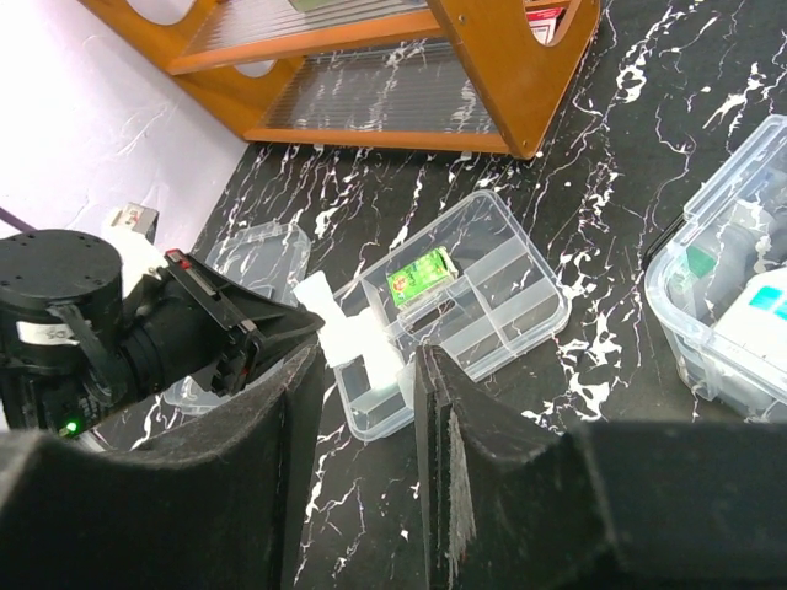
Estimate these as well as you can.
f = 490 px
To reach the green packet near [433, 269], the hand has to go right.
Along the tool axis, the green packet near [433, 269] sits beyond the tool tip by 21 cm.
Seen from the camera, the lid near [501, 304] lies at a depth of 40 cm.
The left-right offset of the lid near [501, 304] with respect to the end effector is 10 cm to the right.
